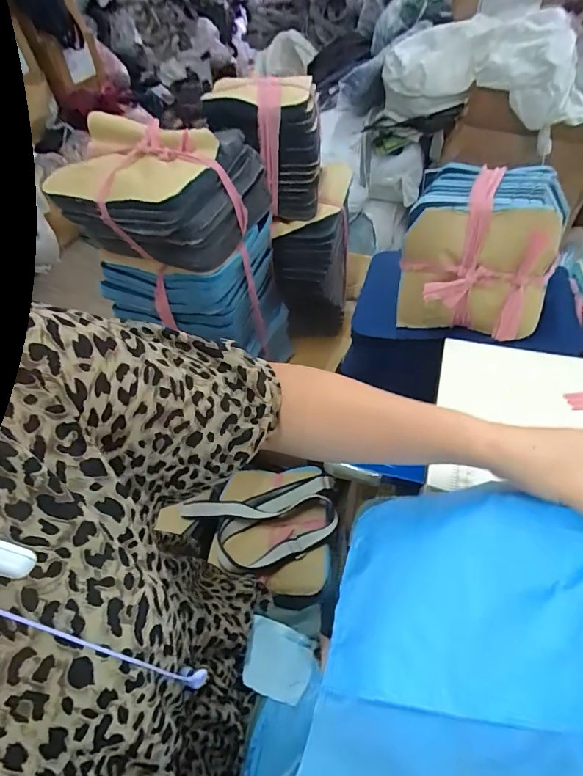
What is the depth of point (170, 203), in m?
0.60
